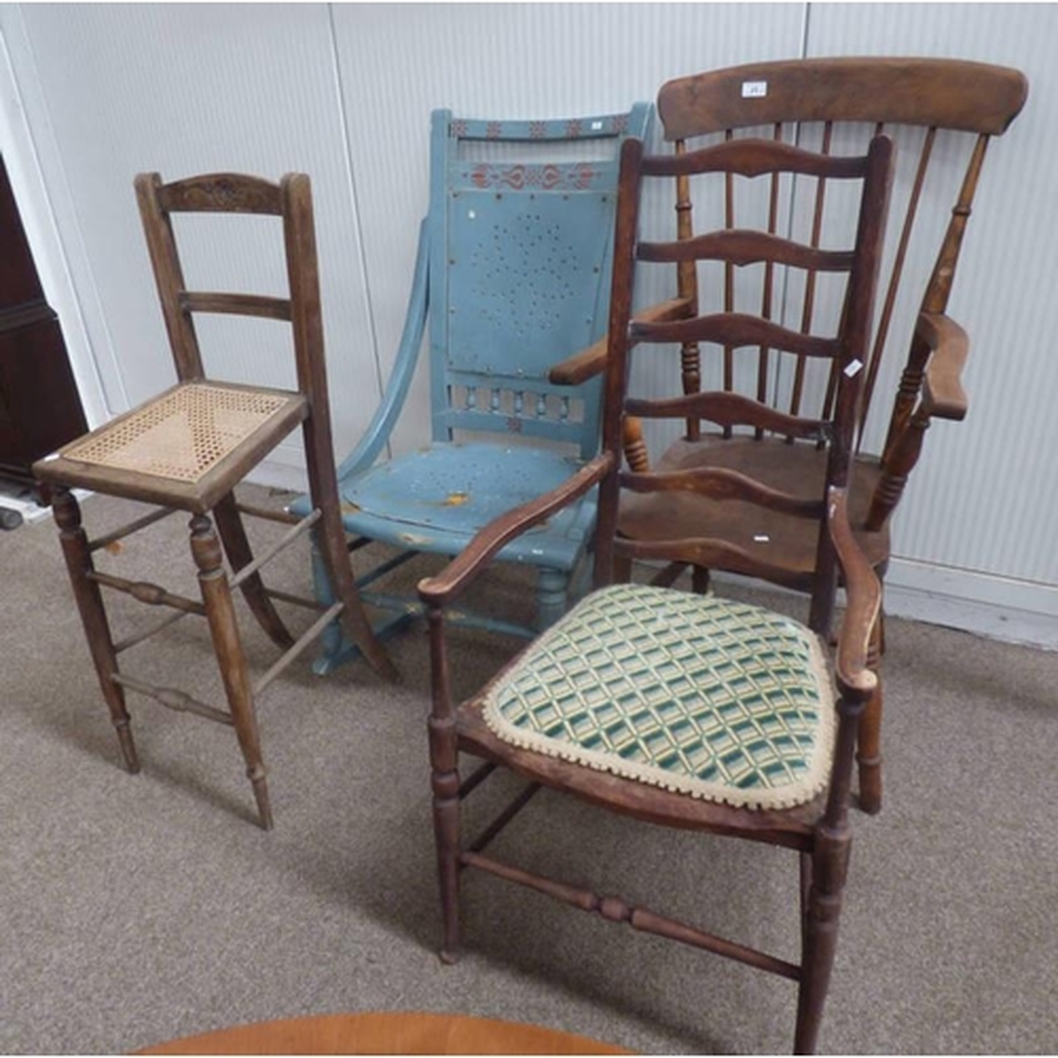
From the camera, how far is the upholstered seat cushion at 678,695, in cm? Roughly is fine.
160
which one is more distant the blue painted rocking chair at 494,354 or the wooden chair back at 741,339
blue painted rocking chair
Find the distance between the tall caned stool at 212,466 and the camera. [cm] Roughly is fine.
184
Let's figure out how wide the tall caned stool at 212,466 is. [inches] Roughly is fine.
16
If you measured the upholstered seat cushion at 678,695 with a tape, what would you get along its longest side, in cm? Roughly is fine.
40
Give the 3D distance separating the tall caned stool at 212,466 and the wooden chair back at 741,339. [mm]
718
